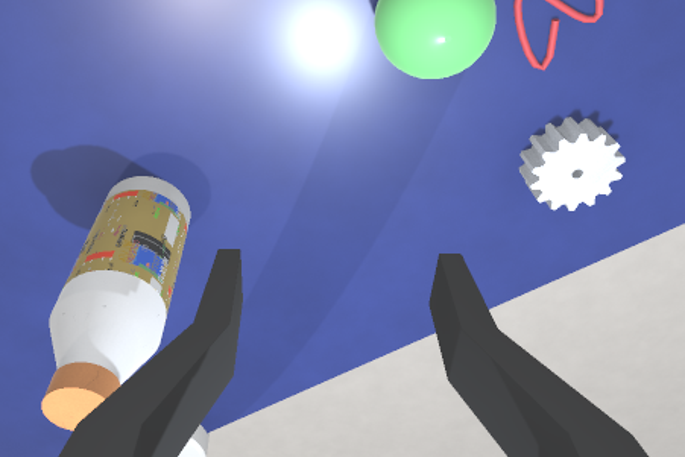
Q: Is the tool tip left of the spot at (365, 226)? Reply YES or NO.
A: YES.
Q: how much to nudge the hand left or right for the bottle
A rough figure will do.
A: Approximately 0.09 metres left.
Q: Horizontal alignment with the ball requires moving which way, left or right?
A: Pretty sure it's right.
